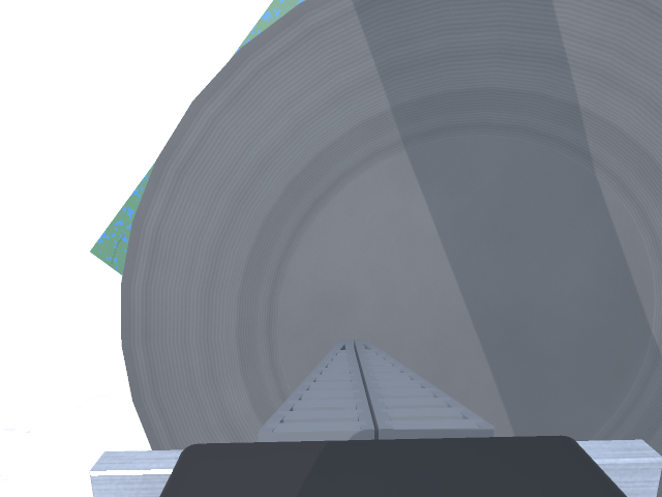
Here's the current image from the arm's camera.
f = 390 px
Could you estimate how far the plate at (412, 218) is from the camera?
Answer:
14.9 cm
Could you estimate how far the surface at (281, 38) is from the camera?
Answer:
12.5 cm
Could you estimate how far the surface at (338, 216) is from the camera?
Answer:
14.9 cm
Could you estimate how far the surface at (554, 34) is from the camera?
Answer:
12.9 cm
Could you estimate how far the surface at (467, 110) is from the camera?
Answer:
13.9 cm
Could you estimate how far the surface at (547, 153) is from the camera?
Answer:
14.5 cm
